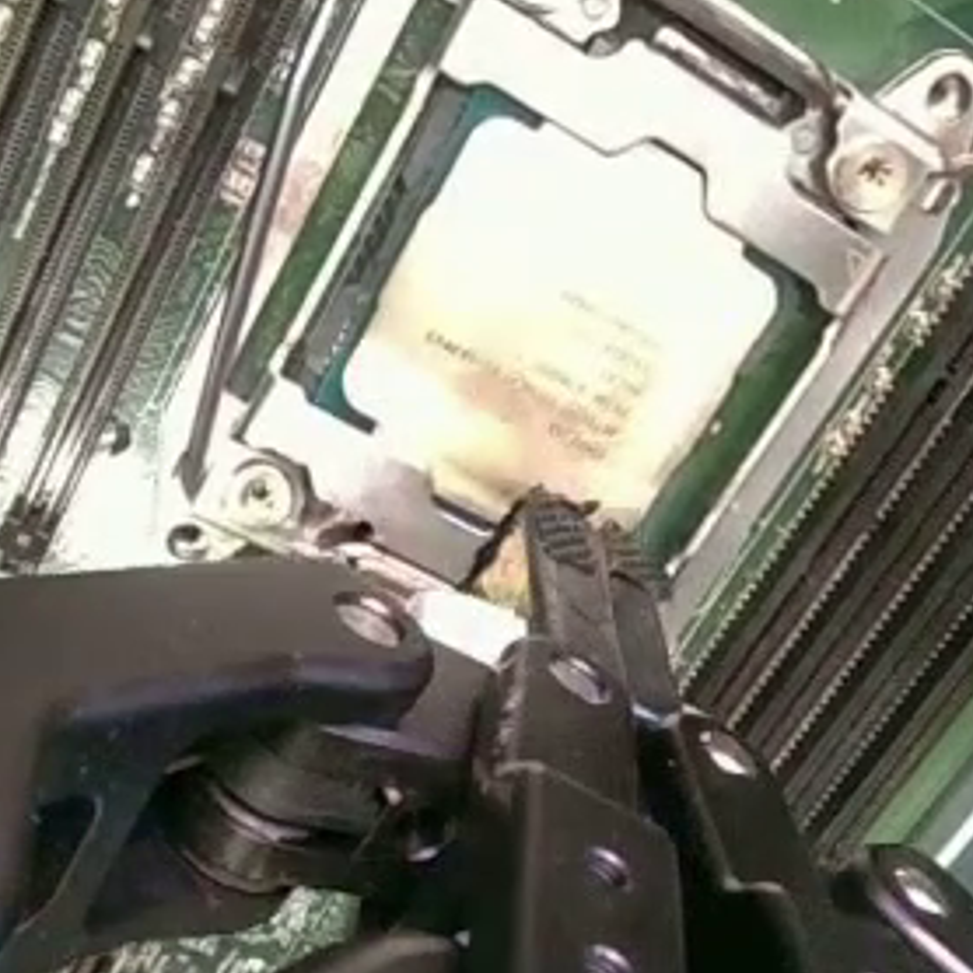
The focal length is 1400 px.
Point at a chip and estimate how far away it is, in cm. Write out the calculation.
Position in the image: (561, 334)
Endpoints: (459, 502), (662, 154)
Size in pixels = sqrt((662 - 459)^2 + (502 - 154)^2) = 403 px
Actual size: about 4.8 cm
Distance = focal length * actual size / size in pixels = 1400 * 4.8 / 403 = 16.7 cm
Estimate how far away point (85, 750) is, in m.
0.087
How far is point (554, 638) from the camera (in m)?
0.131
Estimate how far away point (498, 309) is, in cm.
16.6
